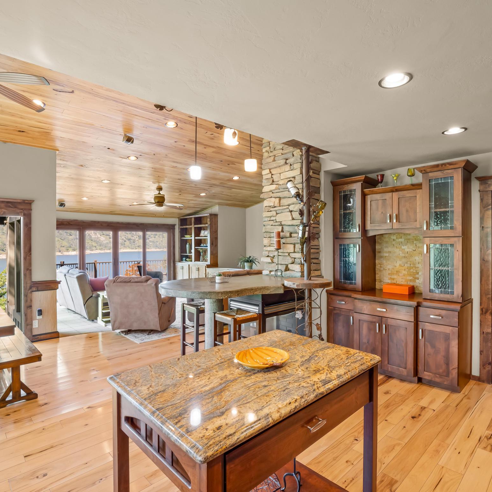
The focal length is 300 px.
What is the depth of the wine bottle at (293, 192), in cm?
312.0
